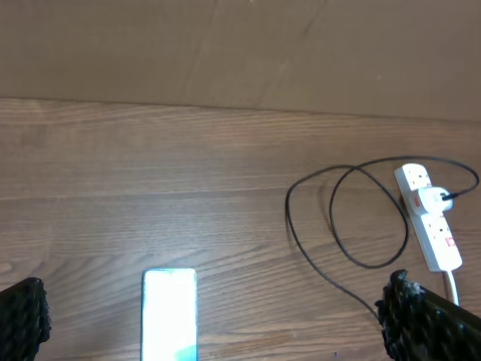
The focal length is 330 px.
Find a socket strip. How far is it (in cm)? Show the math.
Pixel: (432, 231)
Opposite edges: (413, 223), (438, 213)
Apparent span = sqrt((438 - 413)^2 + (223 - 213)^2) = 27 px
True span: about 5.2 cm
Distance from the camera = focal length * true span / apparent span = 330 * 5.2 / 27 = 63.6 cm
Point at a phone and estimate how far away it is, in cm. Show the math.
Pixel: (169, 291)
Opposite edges: (142, 314), (196, 314)
Apparent span = 196 - 142 = 54 px
True span: about 7.5 cm
Distance from the camera = focal length * true span / apparent span = 330 * 7.5 / 54 = 45.8 cm
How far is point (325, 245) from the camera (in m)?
0.562
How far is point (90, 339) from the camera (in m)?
0.420
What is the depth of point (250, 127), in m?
0.609
